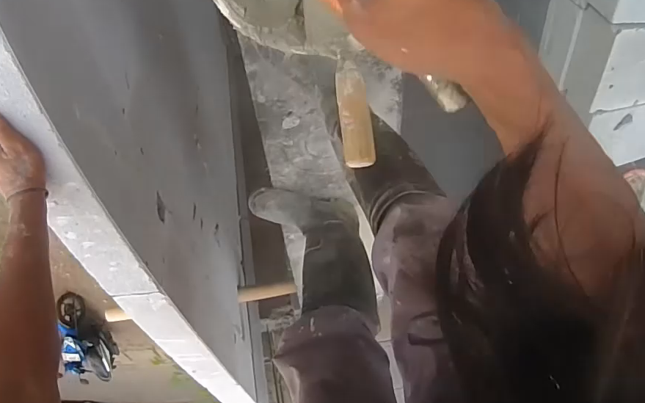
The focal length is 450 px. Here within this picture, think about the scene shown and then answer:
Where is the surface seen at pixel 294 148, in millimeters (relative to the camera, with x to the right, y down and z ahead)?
(-59, -114, 968)

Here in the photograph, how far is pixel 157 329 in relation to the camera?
849 mm

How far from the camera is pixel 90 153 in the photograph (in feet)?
1.721

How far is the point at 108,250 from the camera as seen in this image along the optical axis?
619 mm

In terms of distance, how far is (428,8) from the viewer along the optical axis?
0.207 meters

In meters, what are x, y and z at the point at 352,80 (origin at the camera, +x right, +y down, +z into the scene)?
(0.036, -0.138, 0.505)

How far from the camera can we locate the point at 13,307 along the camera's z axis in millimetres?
336

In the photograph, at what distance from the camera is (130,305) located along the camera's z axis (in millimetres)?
765

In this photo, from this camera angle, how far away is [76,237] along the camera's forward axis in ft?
1.922

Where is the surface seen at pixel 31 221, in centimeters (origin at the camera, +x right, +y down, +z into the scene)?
(-31.7, 3.2, 42.5)

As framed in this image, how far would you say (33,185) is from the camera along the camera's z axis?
1.448 ft

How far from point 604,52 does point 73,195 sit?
901mm

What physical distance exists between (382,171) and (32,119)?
0.443 meters

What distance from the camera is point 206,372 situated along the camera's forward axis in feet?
3.616
